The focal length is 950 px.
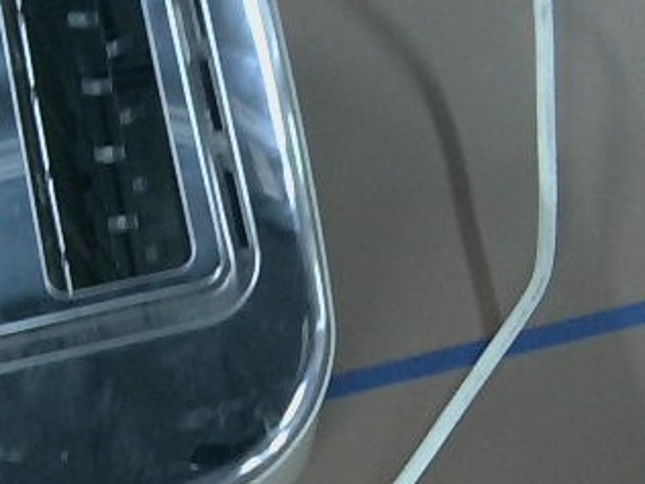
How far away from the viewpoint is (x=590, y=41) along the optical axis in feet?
1.588

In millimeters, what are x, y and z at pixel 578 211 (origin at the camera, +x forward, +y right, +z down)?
(453, 119, -14)

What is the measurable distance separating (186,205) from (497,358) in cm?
21.5

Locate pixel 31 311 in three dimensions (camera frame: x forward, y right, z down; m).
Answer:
(0.246, -0.077, 0.018)

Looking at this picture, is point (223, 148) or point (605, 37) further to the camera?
point (605, 37)

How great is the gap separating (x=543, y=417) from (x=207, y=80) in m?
0.232

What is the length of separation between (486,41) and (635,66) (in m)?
0.073

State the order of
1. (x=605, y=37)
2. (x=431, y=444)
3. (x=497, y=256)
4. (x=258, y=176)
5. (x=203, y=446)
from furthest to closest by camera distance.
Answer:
(x=605, y=37), (x=497, y=256), (x=431, y=444), (x=258, y=176), (x=203, y=446)

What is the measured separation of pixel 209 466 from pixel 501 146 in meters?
0.280

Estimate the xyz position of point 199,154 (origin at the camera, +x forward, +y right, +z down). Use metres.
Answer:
(0.261, -0.034, -0.024)

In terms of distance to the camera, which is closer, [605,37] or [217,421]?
[217,421]

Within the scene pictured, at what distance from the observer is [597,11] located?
1.609 ft

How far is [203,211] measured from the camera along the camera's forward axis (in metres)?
0.254

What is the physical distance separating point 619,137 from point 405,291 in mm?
129

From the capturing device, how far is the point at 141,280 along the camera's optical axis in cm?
24.7

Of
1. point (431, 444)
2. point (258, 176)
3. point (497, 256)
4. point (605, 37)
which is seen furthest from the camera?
point (605, 37)

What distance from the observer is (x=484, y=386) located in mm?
422

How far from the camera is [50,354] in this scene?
0.783 feet

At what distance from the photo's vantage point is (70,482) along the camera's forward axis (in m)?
0.224

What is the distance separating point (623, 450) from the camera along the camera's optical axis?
0.413 m

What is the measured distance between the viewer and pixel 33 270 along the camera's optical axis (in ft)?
0.834

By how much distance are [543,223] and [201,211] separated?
238mm
